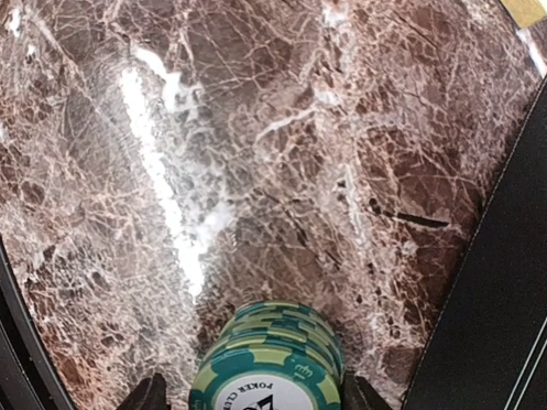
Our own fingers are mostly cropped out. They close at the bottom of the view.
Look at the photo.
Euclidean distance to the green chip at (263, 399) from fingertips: 0.010 metres
